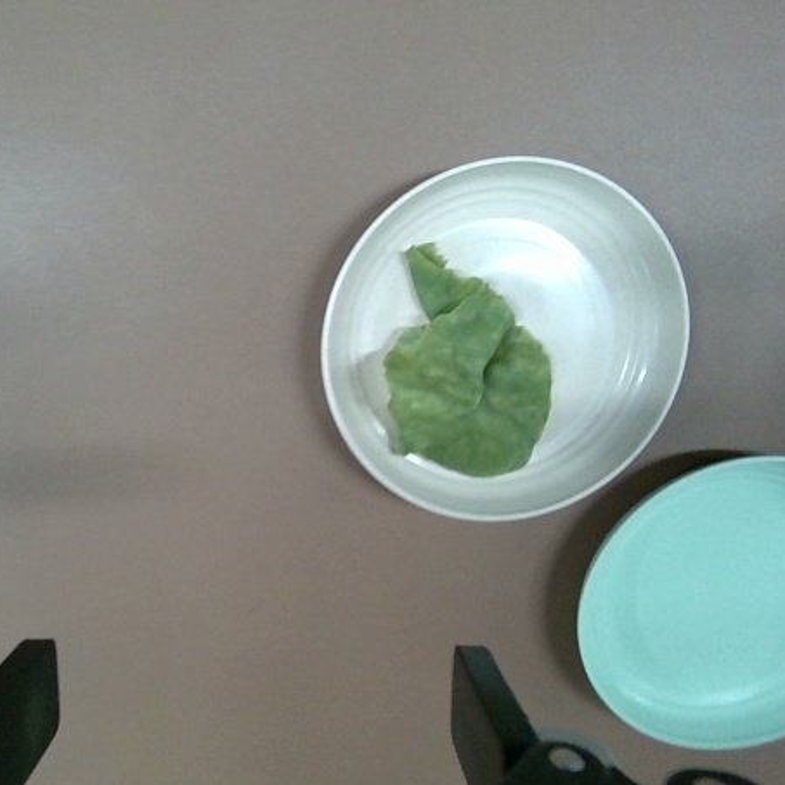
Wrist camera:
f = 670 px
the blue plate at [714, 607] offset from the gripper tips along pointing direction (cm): 25
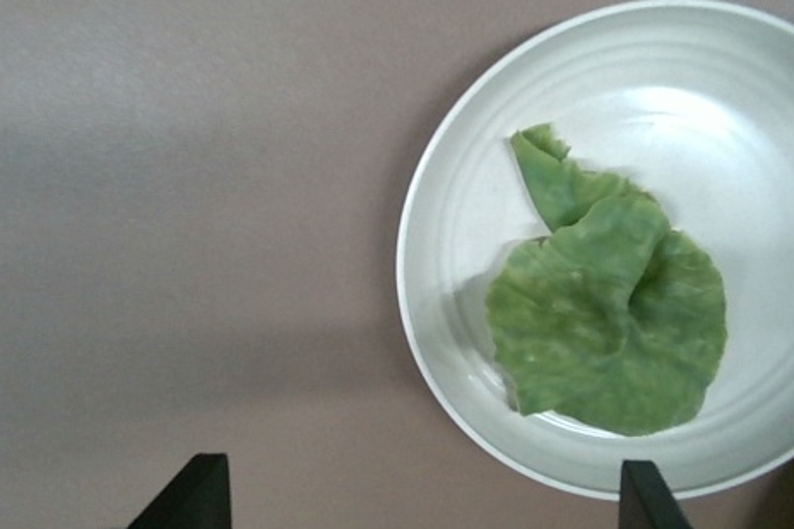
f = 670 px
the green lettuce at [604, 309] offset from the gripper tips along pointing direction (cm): 9
